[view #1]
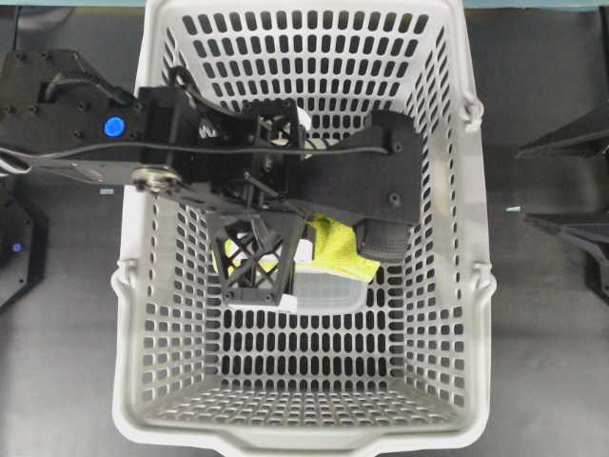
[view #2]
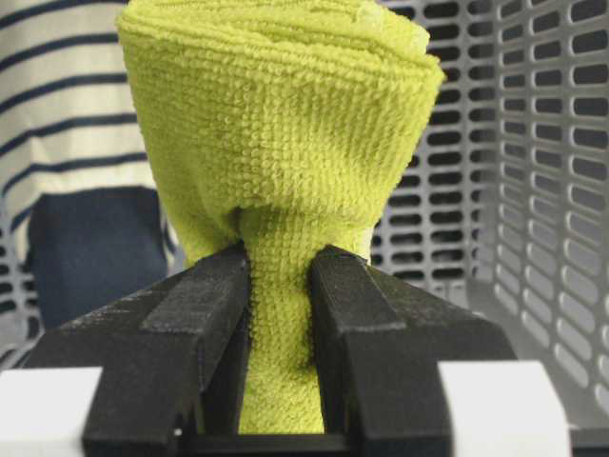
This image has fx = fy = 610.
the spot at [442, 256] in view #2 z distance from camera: 47.3 cm
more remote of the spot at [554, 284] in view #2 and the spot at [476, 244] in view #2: the spot at [476, 244] in view #2
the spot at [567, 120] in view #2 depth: 32.1 cm
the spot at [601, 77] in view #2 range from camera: 39.0 cm
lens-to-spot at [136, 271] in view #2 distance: 35.3 cm
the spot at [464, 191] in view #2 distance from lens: 44.6 cm
